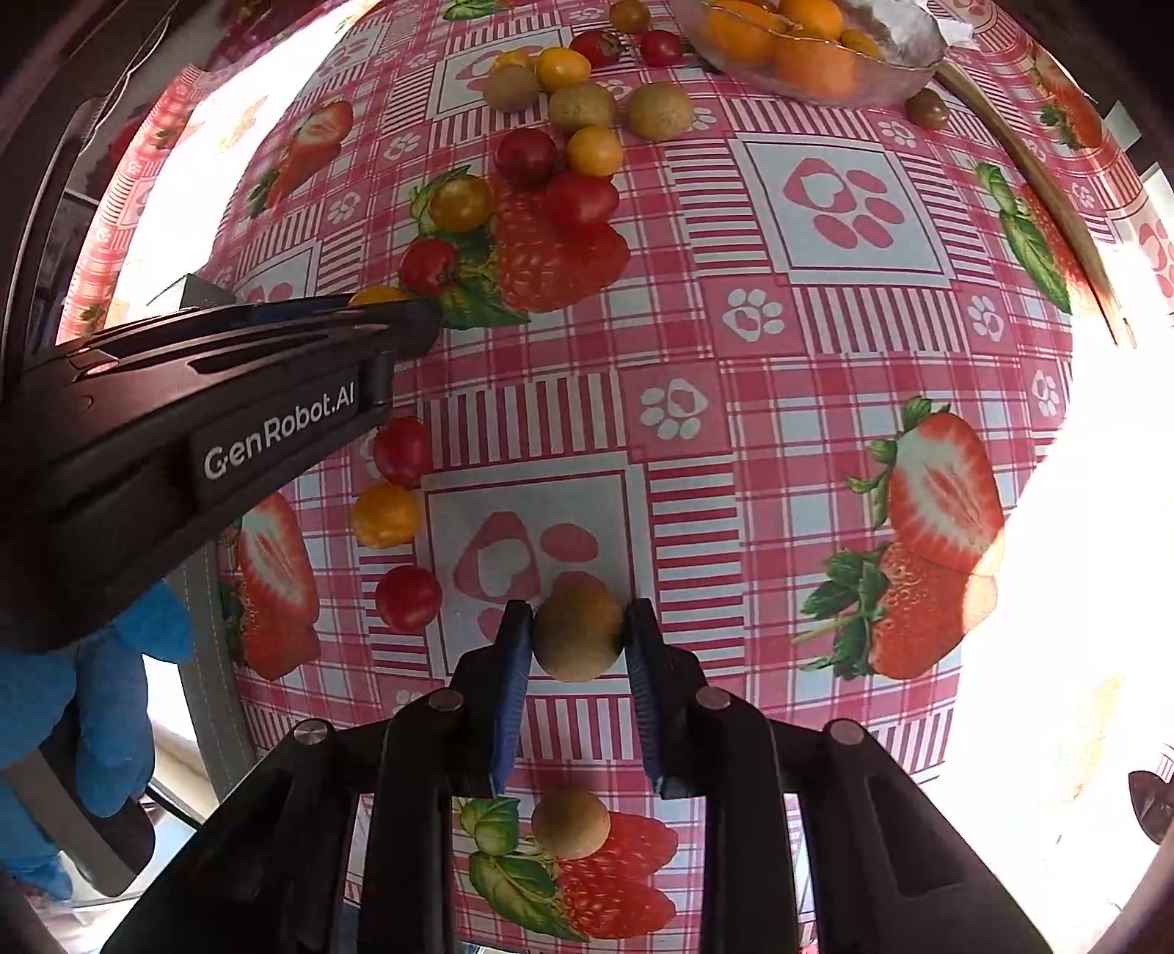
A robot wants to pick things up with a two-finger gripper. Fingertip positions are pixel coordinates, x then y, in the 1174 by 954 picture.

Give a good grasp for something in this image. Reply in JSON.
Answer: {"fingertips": [[519, 233], [651, 197]]}

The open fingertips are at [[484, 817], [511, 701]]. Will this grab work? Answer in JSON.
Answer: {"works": false, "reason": "misses"}

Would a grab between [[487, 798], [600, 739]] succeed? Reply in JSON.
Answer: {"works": false, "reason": "slips"}

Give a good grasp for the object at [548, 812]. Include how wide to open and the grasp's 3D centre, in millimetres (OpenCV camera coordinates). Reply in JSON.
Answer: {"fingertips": [[508, 790], [642, 829]], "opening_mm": 47, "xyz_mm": [0, 104, 126]}

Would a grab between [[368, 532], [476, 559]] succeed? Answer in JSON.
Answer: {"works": false, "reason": "slips"}

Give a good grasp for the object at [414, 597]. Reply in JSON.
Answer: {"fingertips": [[370, 590], [478, 600]]}

